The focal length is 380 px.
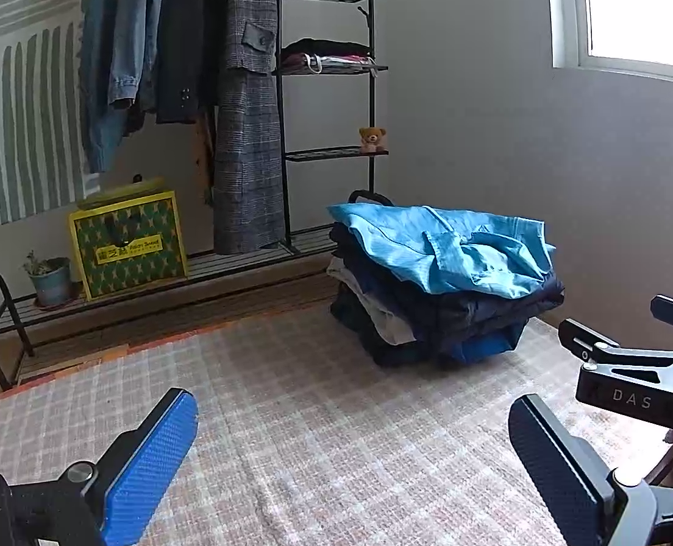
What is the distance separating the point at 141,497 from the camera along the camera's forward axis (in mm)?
73

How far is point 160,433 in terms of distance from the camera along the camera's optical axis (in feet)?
0.291

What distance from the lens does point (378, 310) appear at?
568 mm

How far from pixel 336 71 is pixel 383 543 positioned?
4.298ft

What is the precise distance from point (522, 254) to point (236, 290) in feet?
3.895

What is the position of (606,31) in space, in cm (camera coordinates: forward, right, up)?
(87.6, 95.8, 89.4)

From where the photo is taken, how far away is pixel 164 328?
122.9 centimetres

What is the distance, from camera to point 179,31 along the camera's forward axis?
2.333 feet

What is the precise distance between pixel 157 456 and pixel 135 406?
486mm

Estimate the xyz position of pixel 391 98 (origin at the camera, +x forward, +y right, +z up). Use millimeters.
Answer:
(1829, 285, 925)

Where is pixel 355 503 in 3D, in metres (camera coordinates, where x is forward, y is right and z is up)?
(0.346, 0.019, -0.244)

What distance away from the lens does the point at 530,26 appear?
105.4cm

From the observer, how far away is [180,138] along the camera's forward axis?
46.41 inches

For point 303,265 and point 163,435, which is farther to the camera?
point 303,265

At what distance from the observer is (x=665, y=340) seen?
85.5 centimetres

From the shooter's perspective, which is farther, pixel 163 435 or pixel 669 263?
pixel 669 263

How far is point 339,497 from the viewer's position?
13.89 inches

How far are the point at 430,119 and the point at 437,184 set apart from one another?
0.318 meters

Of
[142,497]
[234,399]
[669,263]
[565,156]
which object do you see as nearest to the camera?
[142,497]

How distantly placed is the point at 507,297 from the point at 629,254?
0.861 meters

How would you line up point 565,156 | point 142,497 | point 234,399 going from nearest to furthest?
1. point 142,497
2. point 234,399
3. point 565,156

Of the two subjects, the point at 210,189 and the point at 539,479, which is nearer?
the point at 539,479

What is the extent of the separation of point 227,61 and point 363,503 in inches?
36.79
